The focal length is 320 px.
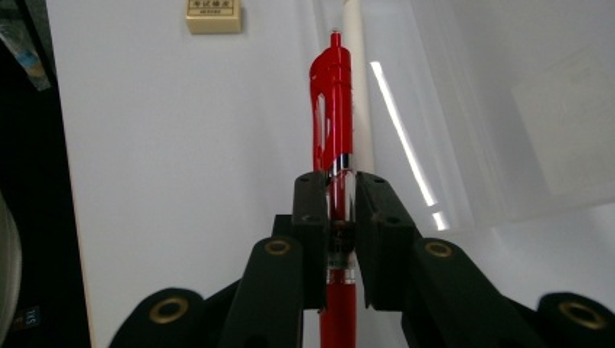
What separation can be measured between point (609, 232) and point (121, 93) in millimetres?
284

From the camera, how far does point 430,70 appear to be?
0.198 meters

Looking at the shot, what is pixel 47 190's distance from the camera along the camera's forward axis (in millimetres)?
261

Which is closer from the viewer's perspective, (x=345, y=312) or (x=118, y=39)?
(x=345, y=312)

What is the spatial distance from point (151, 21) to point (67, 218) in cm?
17.4

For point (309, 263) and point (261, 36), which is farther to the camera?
point (261, 36)

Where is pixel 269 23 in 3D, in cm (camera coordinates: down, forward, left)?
(-9.8, 20.5, 2.5)

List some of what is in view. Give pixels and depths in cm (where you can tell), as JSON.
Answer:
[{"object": "red pen", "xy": [332, 109], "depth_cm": 9.4}, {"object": "eraser", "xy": [213, 16], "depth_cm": 18.9}, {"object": "white pen", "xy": [356, 80]}]

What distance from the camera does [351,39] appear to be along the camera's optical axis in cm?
18.7

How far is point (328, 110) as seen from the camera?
95 millimetres

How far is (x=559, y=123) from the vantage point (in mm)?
134

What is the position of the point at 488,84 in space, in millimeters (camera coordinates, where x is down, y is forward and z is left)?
(-56, 197, -114)

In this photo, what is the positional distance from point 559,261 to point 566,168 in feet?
0.202

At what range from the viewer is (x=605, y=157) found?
120mm

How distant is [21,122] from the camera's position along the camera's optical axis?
0.284 metres

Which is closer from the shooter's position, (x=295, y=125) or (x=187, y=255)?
(x=187, y=255)

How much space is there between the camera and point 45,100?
0.299m
